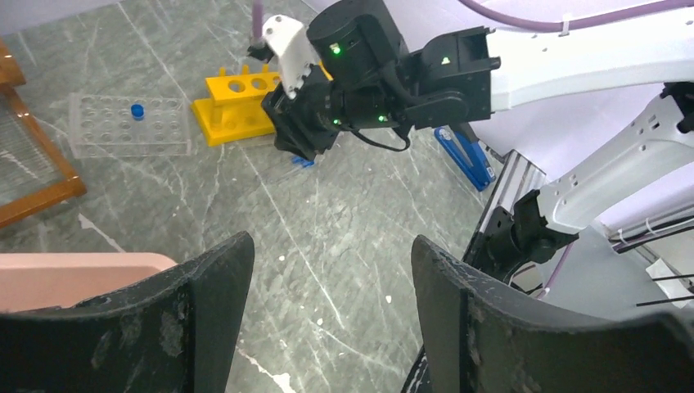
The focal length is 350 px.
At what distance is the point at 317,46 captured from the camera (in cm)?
30.2

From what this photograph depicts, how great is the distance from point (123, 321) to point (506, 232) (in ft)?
1.92

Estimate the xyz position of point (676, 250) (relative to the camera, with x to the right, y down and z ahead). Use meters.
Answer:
(0.701, 0.109, 0.741)

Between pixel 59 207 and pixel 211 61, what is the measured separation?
32.1 cm

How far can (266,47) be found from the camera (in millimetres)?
354

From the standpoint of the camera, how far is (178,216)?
0.44 meters

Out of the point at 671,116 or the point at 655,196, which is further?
the point at 655,196

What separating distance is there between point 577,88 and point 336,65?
0.689 feet

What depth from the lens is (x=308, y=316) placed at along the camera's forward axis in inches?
17.45

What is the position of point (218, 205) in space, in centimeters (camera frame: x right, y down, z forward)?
(-16.9, 0.8, 47.0)

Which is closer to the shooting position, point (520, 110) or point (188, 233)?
point (188, 233)

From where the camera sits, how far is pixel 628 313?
26.13 inches

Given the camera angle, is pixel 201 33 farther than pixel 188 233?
Yes

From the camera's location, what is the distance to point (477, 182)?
0.68 meters

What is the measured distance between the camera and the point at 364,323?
466mm

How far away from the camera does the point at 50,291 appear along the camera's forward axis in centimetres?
28.2

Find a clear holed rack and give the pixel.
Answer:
(132, 124)

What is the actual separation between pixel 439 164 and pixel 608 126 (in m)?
0.33
